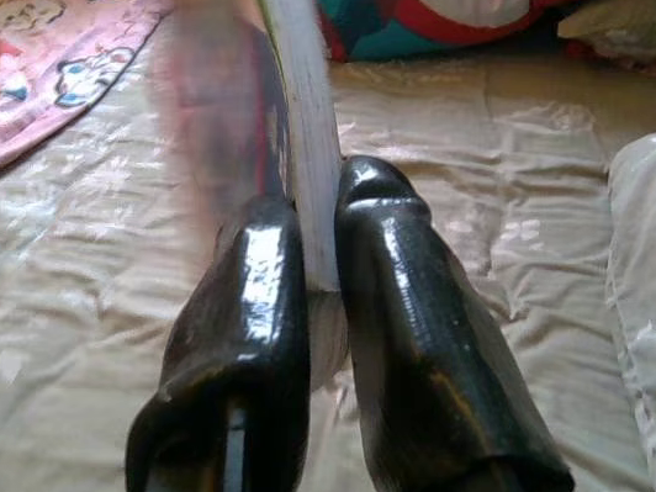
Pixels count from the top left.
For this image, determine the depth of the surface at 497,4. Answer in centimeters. 75.6 cm
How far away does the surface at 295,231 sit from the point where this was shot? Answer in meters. 0.072 m
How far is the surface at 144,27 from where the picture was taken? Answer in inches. 38.9 in
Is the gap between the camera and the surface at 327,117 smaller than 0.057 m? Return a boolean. false
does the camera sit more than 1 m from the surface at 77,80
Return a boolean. false
